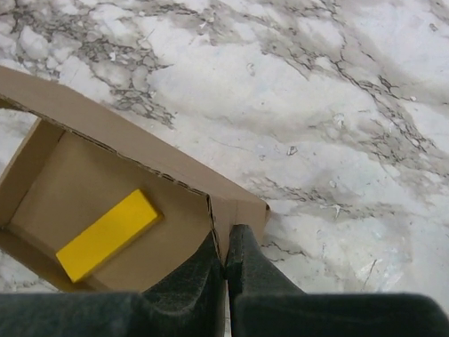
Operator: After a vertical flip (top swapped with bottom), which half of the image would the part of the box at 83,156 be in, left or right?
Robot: left
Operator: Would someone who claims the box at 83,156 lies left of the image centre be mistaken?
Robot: no
